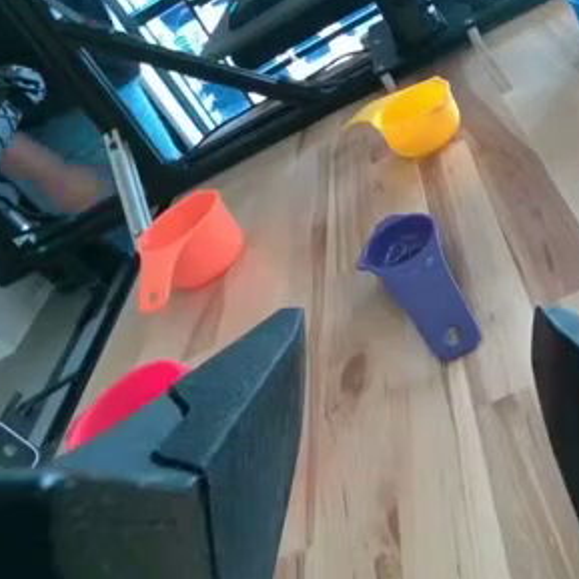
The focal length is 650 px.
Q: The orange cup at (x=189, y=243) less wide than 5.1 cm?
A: Nope.
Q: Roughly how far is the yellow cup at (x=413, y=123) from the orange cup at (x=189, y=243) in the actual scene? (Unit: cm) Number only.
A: 22
